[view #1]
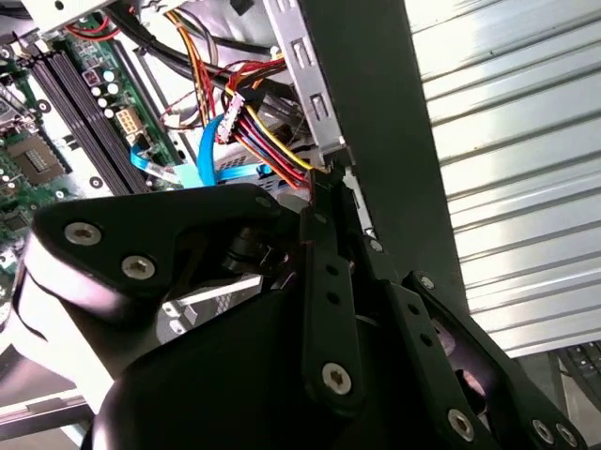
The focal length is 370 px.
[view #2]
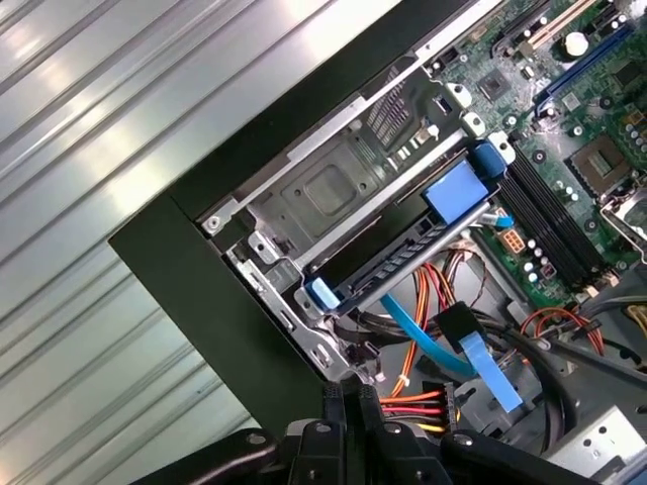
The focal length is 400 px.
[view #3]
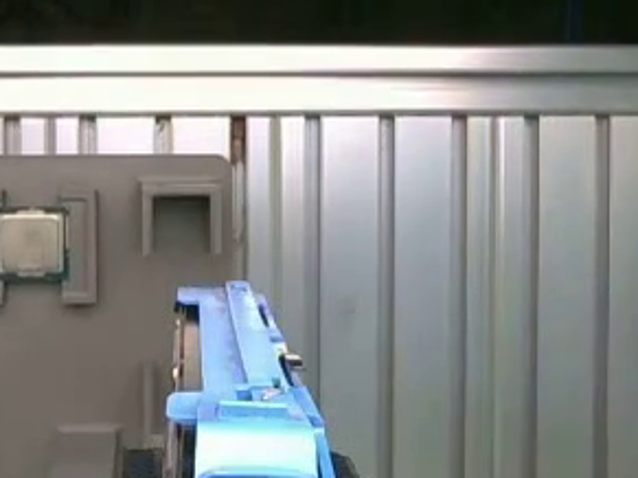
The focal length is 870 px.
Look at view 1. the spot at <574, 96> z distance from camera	32.0 centimetres.
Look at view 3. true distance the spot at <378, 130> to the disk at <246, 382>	32.9 centimetres.
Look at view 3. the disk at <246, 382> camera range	15.6 centimetres.
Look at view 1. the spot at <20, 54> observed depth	28.1 centimetres.
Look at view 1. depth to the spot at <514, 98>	32.4 centimetres.
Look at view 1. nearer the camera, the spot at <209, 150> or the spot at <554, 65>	The spot at <209, 150>.
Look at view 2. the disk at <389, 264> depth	21.0 centimetres.
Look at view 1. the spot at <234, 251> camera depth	11.4 centimetres.
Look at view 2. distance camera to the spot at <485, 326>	31.5 centimetres.
